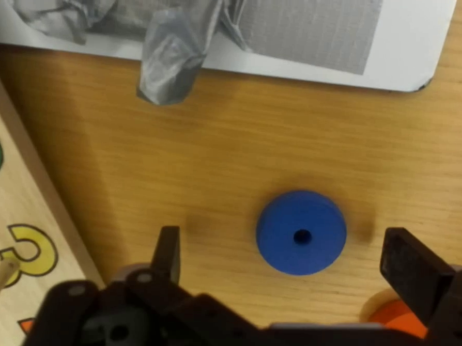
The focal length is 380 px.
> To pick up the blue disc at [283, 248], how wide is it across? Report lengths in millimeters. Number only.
37
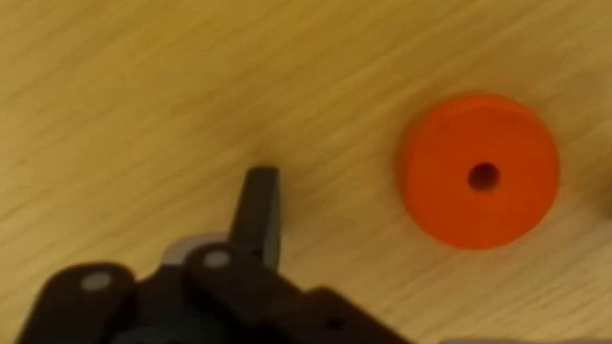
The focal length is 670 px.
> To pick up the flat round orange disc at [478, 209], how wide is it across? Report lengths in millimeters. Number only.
35
